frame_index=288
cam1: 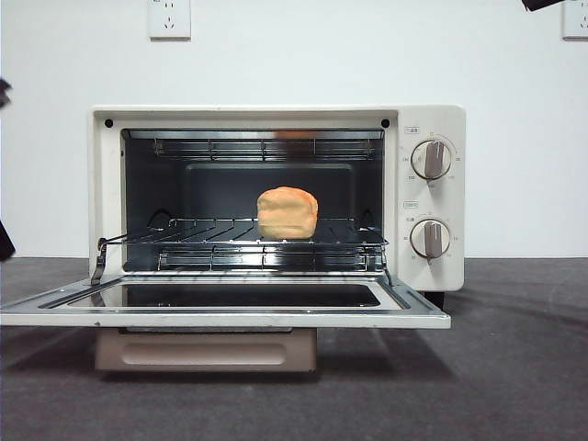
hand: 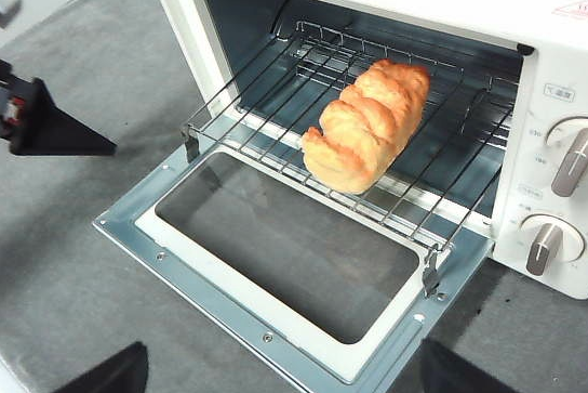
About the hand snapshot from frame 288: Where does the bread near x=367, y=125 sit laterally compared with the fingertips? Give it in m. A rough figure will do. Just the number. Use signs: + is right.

+0.06

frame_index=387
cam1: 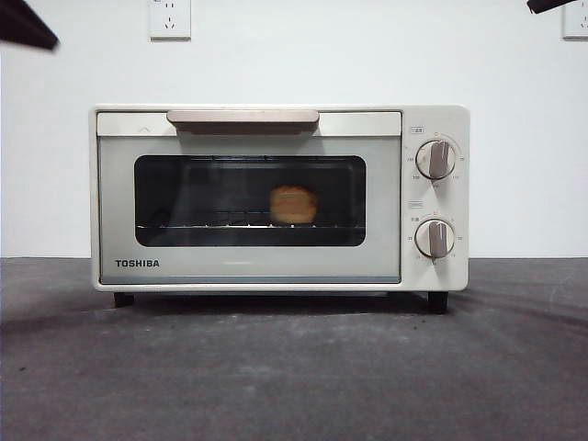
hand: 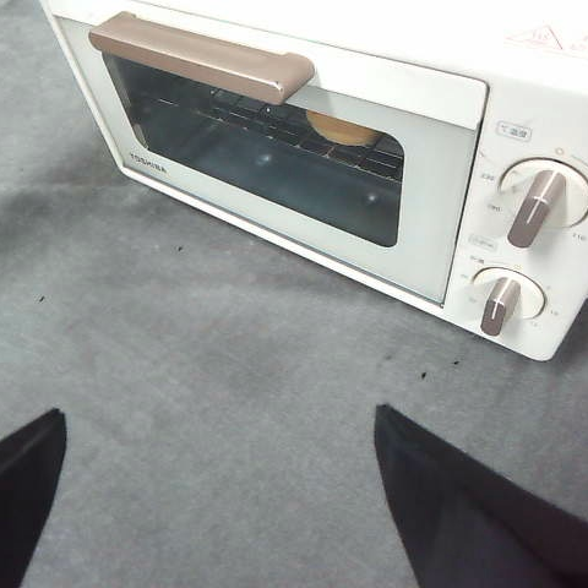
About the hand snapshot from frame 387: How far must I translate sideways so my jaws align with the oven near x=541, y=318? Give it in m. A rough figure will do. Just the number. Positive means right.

+0.17

